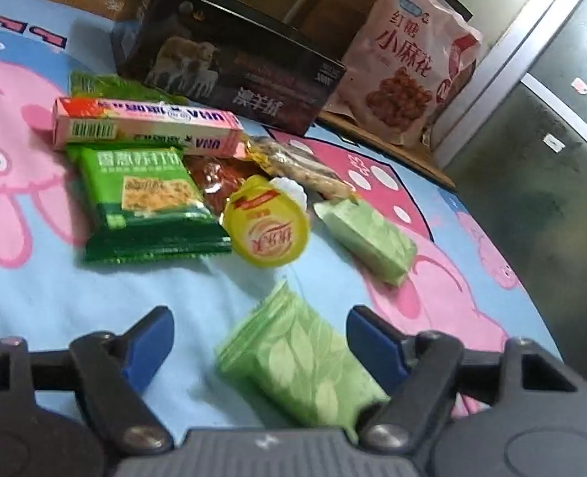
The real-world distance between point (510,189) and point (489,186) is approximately 42 mm.
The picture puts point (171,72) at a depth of 297 mm.
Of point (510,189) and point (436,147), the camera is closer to point (510,189).
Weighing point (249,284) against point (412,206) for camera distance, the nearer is point (249,284).
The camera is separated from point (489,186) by 684 mm.
